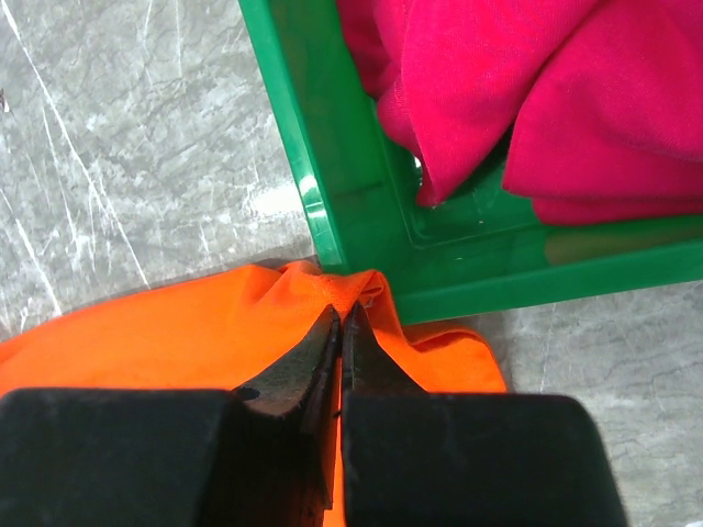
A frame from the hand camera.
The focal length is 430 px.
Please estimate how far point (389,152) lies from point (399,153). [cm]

0.5 cm

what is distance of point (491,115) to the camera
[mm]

143 mm

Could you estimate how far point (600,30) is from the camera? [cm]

11.0 cm

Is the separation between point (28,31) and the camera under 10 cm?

nope

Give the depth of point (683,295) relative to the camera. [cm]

17.0 cm

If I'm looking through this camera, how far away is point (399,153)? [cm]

19.2 cm

